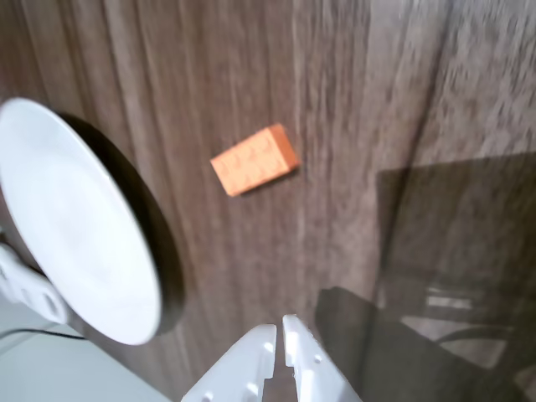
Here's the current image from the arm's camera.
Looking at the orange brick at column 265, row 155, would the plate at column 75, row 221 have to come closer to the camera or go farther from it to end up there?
Closer
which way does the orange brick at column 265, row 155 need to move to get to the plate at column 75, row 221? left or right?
Left
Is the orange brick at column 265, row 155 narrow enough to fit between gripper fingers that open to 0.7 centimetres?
Nope
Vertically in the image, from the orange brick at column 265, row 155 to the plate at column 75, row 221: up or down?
Down
